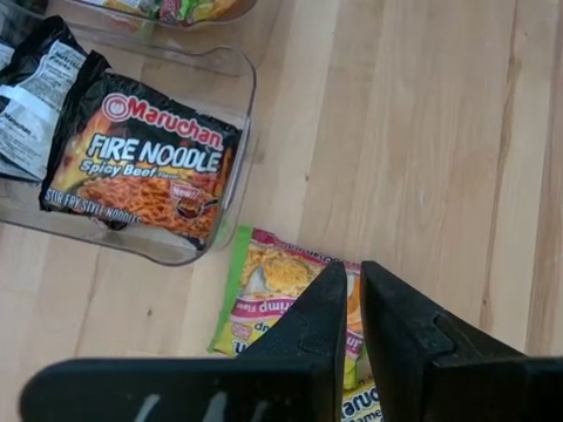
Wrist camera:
Find the depth of the spot at (401, 333).
a: 31.3 centimeters
b: 6.5 centimeters
c: 14.3 centimeters
d: 68.6 centimeters
=> b
What distance is the spot at (558, 107) from the camera at?
a: 17.6 centimeters
b: 36.7 centimeters
=> b
Distance between the spot at (523, 67) and the spot at (414, 161) please
a: 4.0 centimeters
b: 15.8 centimeters
c: 31.7 centimeters
d: 7.9 centimeters
=> b
How distant is the spot at (35, 290) from the spot at (401, 333)?
a: 13.6 centimeters
b: 28.1 centimeters
c: 40.4 centimeters
d: 19.5 centimeters
=> c
distance from camera to the spot at (62, 325)?
a: 53.9 centimeters
b: 37.1 centimeters
c: 25.5 centimeters
d: 17.6 centimeters
=> b
Camera distance of the spot at (35, 290)?
a: 60.3 centimeters
b: 37.7 centimeters
c: 96.5 centimeters
=> b
